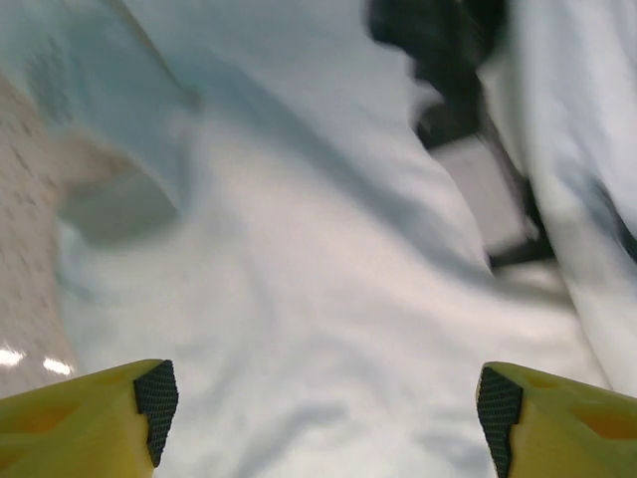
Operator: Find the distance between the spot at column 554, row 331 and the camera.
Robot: 252 millimeters
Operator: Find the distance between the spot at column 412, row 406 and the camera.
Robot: 226 millimeters
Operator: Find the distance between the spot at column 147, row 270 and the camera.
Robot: 165 millimeters
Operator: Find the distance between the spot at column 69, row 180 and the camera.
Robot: 149 millimeters
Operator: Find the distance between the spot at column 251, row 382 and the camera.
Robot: 191 millimeters
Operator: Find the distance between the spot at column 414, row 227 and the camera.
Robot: 202 millimeters
